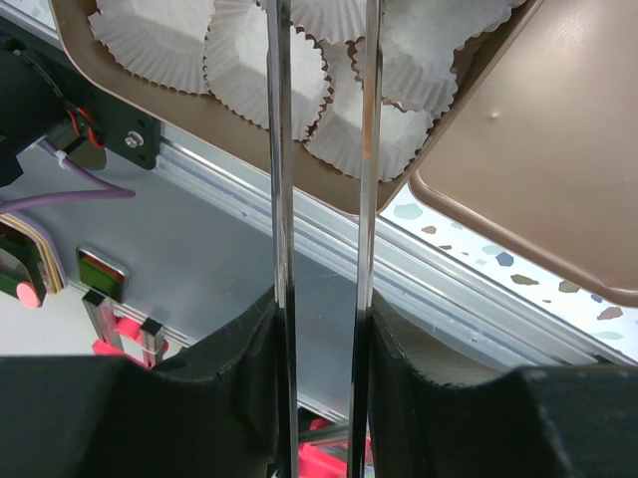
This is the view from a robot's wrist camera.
Query: Where does the metal tray seen at 532,166 sit laterally compared with the fingertips in mm?
Result: right: 116
Query: what's the forward distance to the metal tray seen at 532,166 from the fingertips along the tool axis
(Unit: mm) Leave out the unit.
Result: 91
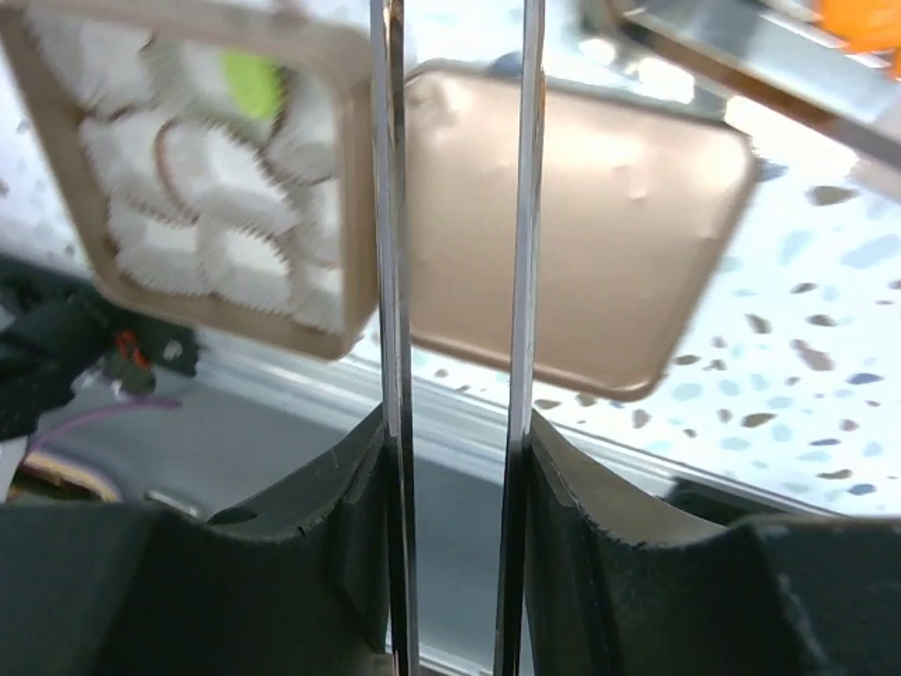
Query: Where does the metal tray seen at 645,190 sit laterally compared with the fingertips in mm?
Result: right: 97
Query: what's the forward distance to the metal tray seen at 645,190 from the fingertips along the tool axis
(Unit: mm) Leave out the unit.
Result: 165
